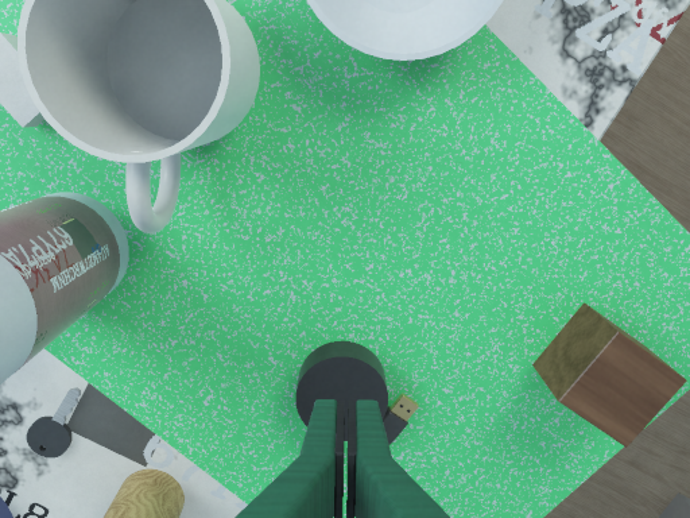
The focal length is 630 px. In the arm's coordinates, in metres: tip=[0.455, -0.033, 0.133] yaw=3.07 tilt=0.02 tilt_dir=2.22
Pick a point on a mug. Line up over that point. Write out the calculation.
Mug: at (139, 82)
Spot straight below the gripper: (344, 243)
Gap right in the picture ≈ -0.107 m
Gap up in the picture ≈ 0.085 m
Picture right, in the arm's axes = (cos(yaw), sin(yaw)) = (cos(3.07), sin(3.07)) = (-0.997, 0.072)
Picture up, in the arm's axes = (-sin(yaw), cos(yaw)) = (-0.072, -0.997)
Move = gap right × picture right + gap up × picture up = -0.107 × (-0.997, 0.072) + 0.085 × (-0.072, -0.997) = (0.101, -0.092) m
New position = tip + move = (0.455, -0.033) + (0.101, -0.092) = (0.556, -0.125) m
Distance to move = √(0.101² + (-0.092)²) = 0.137 m
Already lined up (within 0.02 m)? 0.137 ≥ 0.02, so no
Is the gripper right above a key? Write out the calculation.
Key: at (54, 429)
Spot straight below the gripper: (344, 243)
Gap right in the picture ≈ -0.171 m
Gap up in the picture ≈ -0.115 m
Picture right, in the arm's axes = (cos(yaw), sin(yaw)) = (cos(3.07), sin(3.07)) = (-0.997, 0.072)
Picture up, in the arm's axes = (-sin(yaw), cos(yaw)) = (-0.072, -0.997)
Move = gap right × picture right + gap up × picture up = -0.171 × (-0.997, 0.072) + (-0.115) × (-0.072, -0.997) = (0.179, 0.102) m
New position = tip + move = (0.455, -0.033) + (0.179, 0.102) = (0.634, 0.069) m
Distance to move = √(0.179² + 0.102²) = 0.206 m
Lined up (within 0.02 m)? 0.206 ≥ 0.02, so no
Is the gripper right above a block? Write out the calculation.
Block: at (607, 375)
Spot straight below the gripper: (344, 243)
Gap right in the picture ≈ 0.135 m
Gap up in the picture ≈ -0.055 m
Picture right, in the arm's axes = (cos(yaw), sin(yaw)) = (cos(3.07), sin(3.07)) = (-0.997, 0.072)
Picture up, in the arm's axes = (-sin(yaw), cos(yaw)) = (-0.072, -0.997)
Move = gap right × picture right + gap up × picture up = 0.135 × (-0.997, 0.072) + (-0.055) × (-0.072, -0.997) = (-0.131, 0.065) m
New position = tip + move = (0.455, -0.033) + (-0.131, 0.065) = (0.324, 0.032) m
Distance to move = √((-0.131)² + 0.065²) = 0.146 m
Lined up (within 0.02 m)? 0.146 ≥ 0.02, so no
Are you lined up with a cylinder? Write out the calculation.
Cylinder: at (340, 378)
Spot straight below the gripper: (344, 243)
Gap right in the picture ≈ -0.001 m
Gap up in the picture ≈ -0.070 m
Picture right, in the arm's axes = (cos(yaw), sin(yaw)) = (cos(3.07), sin(3.07)) = (-0.997, 0.072)
Picture up, in the arm's axes = (-sin(yaw), cos(yaw)) = (-0.072, -0.997)
Move = gap right × picture right + gap up × picture up = -0.001 × (-0.997, 0.072) + (-0.070) × (-0.072, -0.997) = (0.006, 0.070) m
New position = tip + move = (0.455, -0.033) + (0.006, 0.070) = (0.461, 0.037) m
Distance to move = √(0.006² + 0.070²) = 0.070 m
Lined up (within 0.02 m)? 0.070 ≥ 0.02, so no
